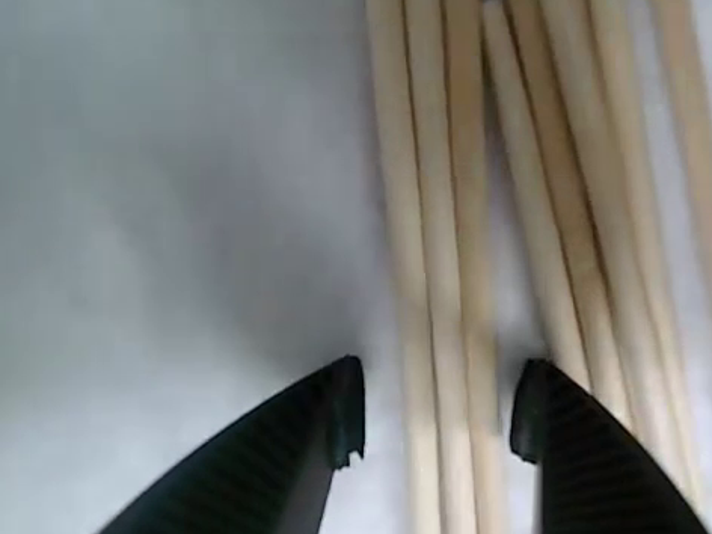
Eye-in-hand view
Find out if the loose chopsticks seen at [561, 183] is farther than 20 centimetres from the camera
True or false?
false
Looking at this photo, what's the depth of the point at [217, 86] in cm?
approximately 13.0 centimetres
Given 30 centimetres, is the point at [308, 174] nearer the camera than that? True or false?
true
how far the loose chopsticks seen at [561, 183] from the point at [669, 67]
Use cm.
approximately 2.8 centimetres
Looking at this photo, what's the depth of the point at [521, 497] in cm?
approximately 14.8 centimetres
